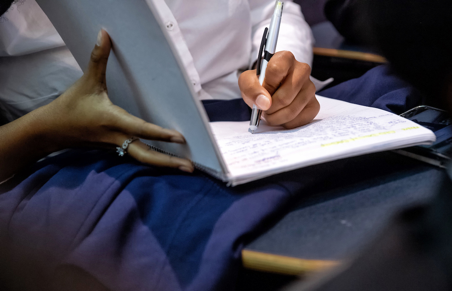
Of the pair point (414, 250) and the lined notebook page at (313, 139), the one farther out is the lined notebook page at (313, 139).
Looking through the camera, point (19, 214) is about 14.0 inches away.
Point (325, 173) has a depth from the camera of 12.8 inches.
